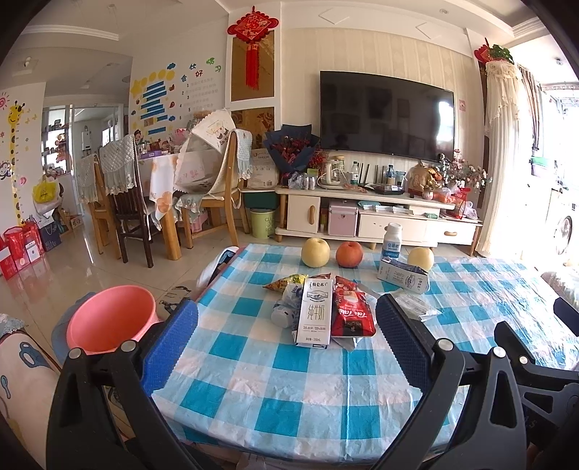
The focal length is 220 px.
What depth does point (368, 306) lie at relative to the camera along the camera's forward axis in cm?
38.0

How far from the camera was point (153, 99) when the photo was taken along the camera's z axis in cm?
188.5

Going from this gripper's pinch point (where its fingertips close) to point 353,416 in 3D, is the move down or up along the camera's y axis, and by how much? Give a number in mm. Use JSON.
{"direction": "down", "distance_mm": 212}

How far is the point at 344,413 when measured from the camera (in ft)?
0.736

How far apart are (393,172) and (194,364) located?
6.193 ft

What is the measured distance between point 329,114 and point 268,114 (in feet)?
1.737

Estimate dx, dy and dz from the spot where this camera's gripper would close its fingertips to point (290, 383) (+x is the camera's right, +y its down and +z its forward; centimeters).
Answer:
(0.7, 18.6, 14.8)

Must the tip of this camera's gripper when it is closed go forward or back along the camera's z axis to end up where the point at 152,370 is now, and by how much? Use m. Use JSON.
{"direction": "back", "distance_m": 0.071}

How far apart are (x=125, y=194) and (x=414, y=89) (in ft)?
7.864

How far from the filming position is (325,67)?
1490 millimetres

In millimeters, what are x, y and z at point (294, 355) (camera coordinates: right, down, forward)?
(13, 199, 331)

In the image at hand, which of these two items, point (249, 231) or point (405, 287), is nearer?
point (405, 287)

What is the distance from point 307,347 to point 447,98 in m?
2.170

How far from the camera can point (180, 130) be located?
1499 mm

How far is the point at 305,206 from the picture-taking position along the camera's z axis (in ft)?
5.472

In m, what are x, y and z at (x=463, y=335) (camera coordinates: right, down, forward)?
(0.368, 0.206, 0.315)

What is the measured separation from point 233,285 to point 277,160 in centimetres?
134.3

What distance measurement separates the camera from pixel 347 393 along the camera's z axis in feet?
0.840

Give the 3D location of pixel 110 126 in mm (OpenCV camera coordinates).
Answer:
(-4021, -2517, 3411)

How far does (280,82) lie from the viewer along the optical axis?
1.601m

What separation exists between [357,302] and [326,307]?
0.208 ft

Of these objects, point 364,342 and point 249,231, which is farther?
point 249,231

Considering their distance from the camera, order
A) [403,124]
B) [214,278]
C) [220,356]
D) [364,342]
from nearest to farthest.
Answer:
1. [220,356]
2. [364,342]
3. [214,278]
4. [403,124]

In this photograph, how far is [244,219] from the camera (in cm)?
197.1

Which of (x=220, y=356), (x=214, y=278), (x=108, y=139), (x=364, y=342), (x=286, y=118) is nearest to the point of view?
(x=220, y=356)

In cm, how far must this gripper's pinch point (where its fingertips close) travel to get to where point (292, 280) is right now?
34.3

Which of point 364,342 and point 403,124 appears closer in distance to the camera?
point 364,342
